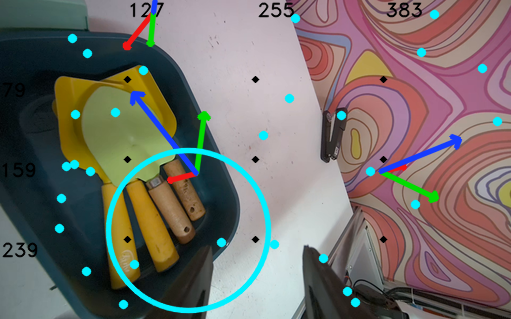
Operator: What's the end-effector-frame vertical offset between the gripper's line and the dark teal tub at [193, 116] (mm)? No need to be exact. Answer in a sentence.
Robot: Seen from the wrist camera, the dark teal tub at [193, 116] sits off the gripper axis vertically, at 30 millimetres up.
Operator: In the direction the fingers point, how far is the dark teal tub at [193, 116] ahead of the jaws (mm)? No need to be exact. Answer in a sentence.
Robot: To be level with the dark teal tub at [193, 116], the gripper must still advance 159 millimetres.
